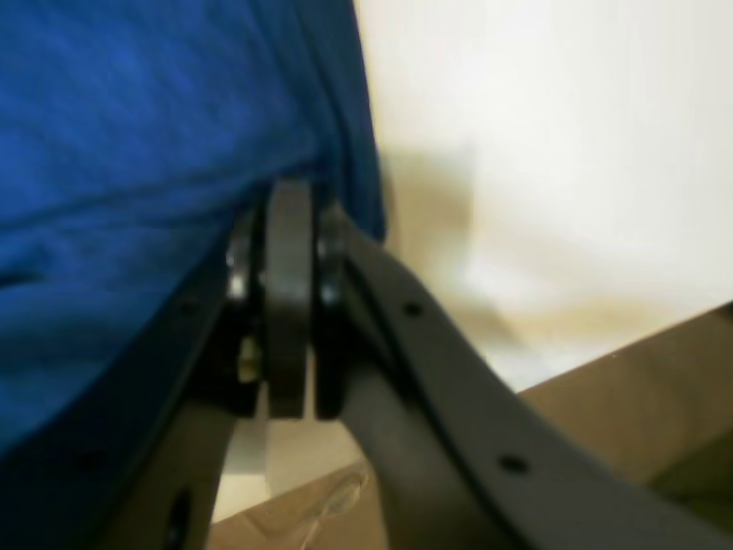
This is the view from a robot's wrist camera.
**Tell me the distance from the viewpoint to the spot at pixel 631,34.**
Its depth is about 135 mm.

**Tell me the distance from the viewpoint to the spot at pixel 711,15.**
Its depth is about 137 mm.

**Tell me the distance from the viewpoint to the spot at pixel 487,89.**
Its depth is about 133 mm.

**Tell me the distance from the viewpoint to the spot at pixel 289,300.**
Its depth is about 89 mm.

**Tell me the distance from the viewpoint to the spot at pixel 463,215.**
Its depth is about 144 mm.

